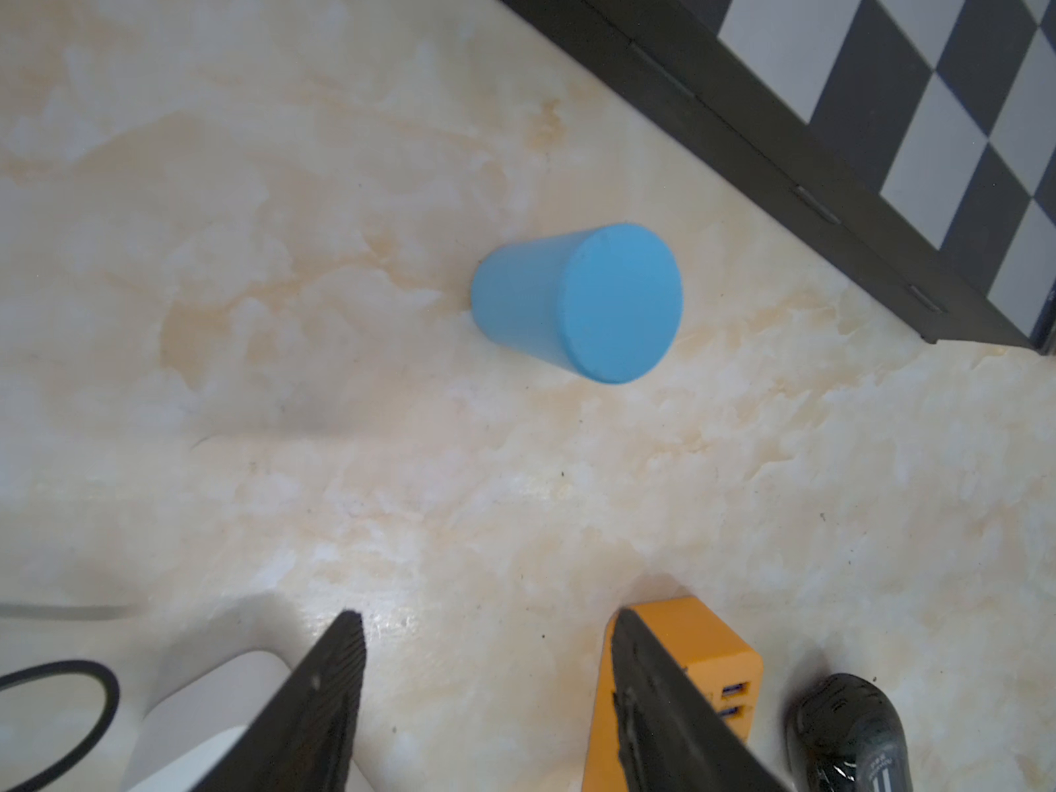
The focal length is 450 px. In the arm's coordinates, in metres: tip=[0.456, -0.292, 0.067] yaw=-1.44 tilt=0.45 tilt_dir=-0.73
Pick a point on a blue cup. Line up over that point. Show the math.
Blue cup: at (577, 301)
Going straight down, the gripper lands at: (434, 522)
Error right in the picture ≈ 0.016 m
Error up in the picture ≈ 0.067 m
Picture right, in the arm's axes = (cos(yaw), sin(yaw)) = (cos(-1.44), sin(-1.44)) = (0.130, -0.991)
Picture up, in the arm's axes = (-sin(yaw), cos(yaw)) = (0.991, 0.130)
Move = error right × picture right + error up × picture up = 0.016 × (0.130, -0.991) + 0.067 × (0.991, 0.130) = (0.068, -0.007) m
Goal = tip + move = (0.456, -0.292) + (0.068, -0.007) = (0.524, -0.299) m
Length of the move = √(0.068² + (-0.007)²) = 0.068 m
Lined up already (within 0.02 m)? 0.068 ≥ 0.02, so no
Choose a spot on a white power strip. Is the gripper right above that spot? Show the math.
White power strip: at (207, 714)
Going straight down, the gripper lands at: (434, 522)
Error right in the picture ≈ -0.065 m
Error up in the picture ≈ -0.033 m
Picture right, in the arm's axes = (cos(yaw), sin(yaw)) = (cos(-1.44), sin(-1.44)) = (0.130, -0.991)
Picture up, in the arm's axes = (-sin(yaw), cos(yaw)) = (0.991, 0.130)
Move = error right × picture right + error up × picture up = -0.065 × (0.130, -0.991) + (-0.033) × (0.991, 0.130) = (-0.041, 0.060) m
Goal = tip + move = (0.456, -0.292) + (-0.041, 0.060) = (0.415, -0.232) m
Length of the move = √((-0.041)² + 0.060²) = 0.073 m
Lined up (within 0.02 m)? 0.073 ≥ 0.02, so no
